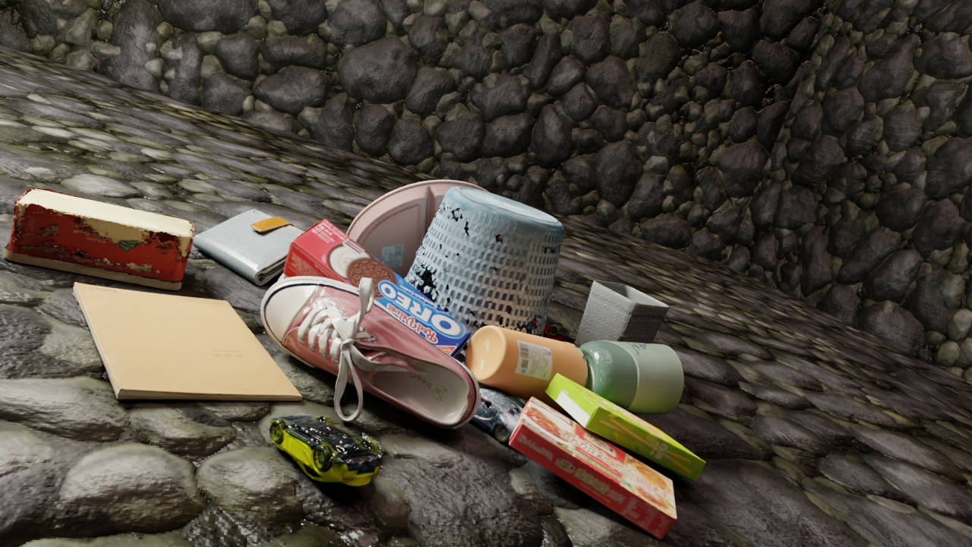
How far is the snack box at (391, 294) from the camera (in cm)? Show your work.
Edges: (289, 245), (470, 333)
Physical size: about 21.3 cm
Size in pixels = sqrt((470 - 289)^2 + (333 - 245)^2) = 201 px
Focal length: about 700 px
Depth = focal length * physical size / size in pixels = 700 * 21.3 / 201 = 74.2 cm
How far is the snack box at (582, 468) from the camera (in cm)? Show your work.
Edges: (519, 417), (677, 516)
Physical size: about 16.6 cm
Size in pixels = sqrt((677 - 519)^2 + (516 - 417)^2) = 186 px
Depth = focal length * physical size / size in pixels = 700 * 16.6 / 186 = 62.5 cm
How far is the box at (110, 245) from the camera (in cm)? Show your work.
Edges: (11, 223), (187, 260)
Physical size: about 19.2 cm
Size in pixels = sqrt((187 - 11)^2 + (260 - 223)^2) = 180 px
Depth = focal length * physical size / size in pixels = 700 * 19.2 / 180 = 74.7 cm
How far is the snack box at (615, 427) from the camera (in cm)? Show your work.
Edges: (548, 386), (702, 470)
Physical size: about 17.8 cm
Size in pixels = sqrt((702 - 548)^2 + (470 - 386)^2) = 175 px
Depth = focal length * physical size / size in pixels = 700 * 17.8 / 175 = 71.2 cm
